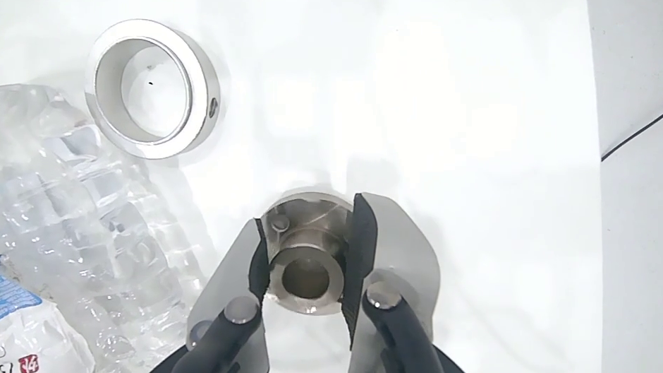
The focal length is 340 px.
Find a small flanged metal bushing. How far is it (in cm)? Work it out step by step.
Position in the image: (307, 275)
Endpoints: (296, 312), (309, 192)
Apparent size = sqrt((309 - 296)^2 + (312 - 192)^2) = 121 px
True size: about 4.4 cm
Depth = focal length * true size / apparent size = 340 * 4.4 / 121 = 12.4 cm
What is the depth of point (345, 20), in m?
0.12
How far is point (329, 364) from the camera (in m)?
0.18
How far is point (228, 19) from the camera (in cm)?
12.7
